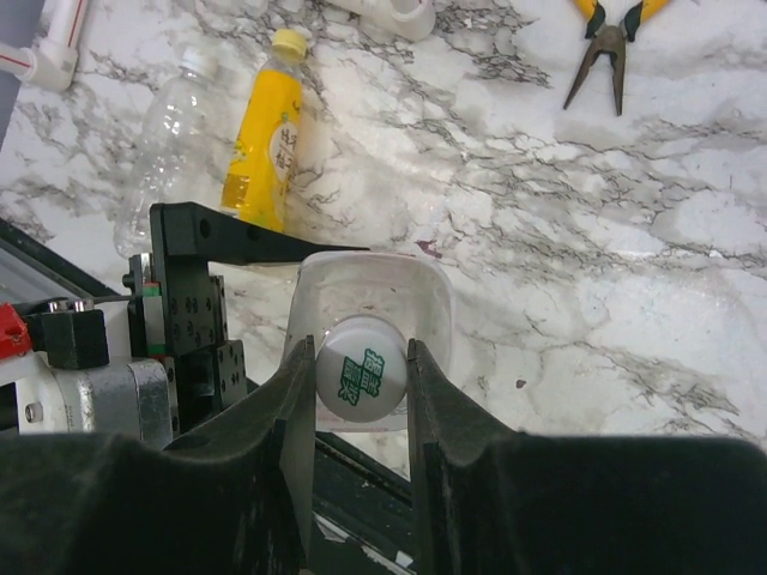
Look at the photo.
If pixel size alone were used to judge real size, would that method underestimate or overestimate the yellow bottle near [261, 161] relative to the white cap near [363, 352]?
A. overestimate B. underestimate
B
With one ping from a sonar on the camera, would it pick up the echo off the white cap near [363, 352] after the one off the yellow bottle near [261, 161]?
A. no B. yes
A
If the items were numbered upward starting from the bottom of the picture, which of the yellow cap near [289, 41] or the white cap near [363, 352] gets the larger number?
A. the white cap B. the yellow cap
B
